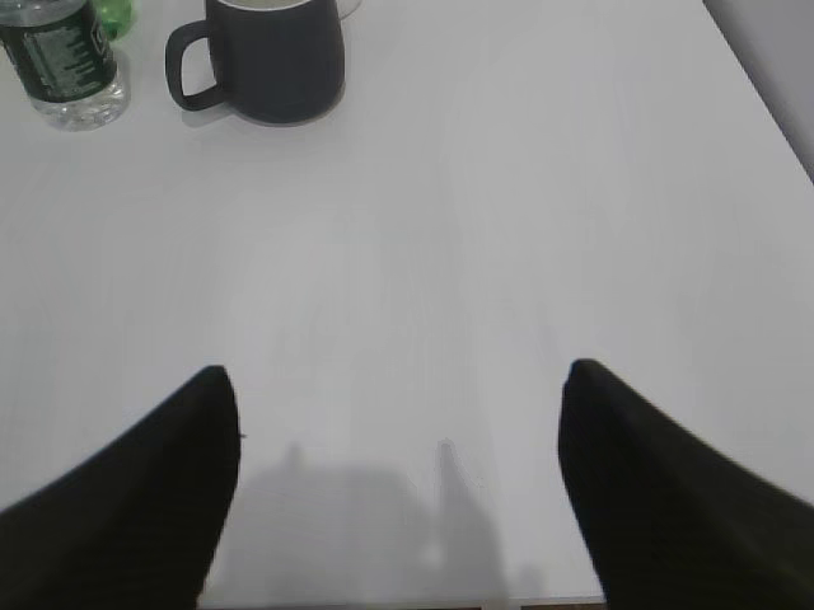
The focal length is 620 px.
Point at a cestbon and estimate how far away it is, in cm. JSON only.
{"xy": [61, 70], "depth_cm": 37.7}
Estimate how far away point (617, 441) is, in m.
0.094
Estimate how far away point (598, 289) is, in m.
0.352
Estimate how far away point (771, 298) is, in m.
0.352
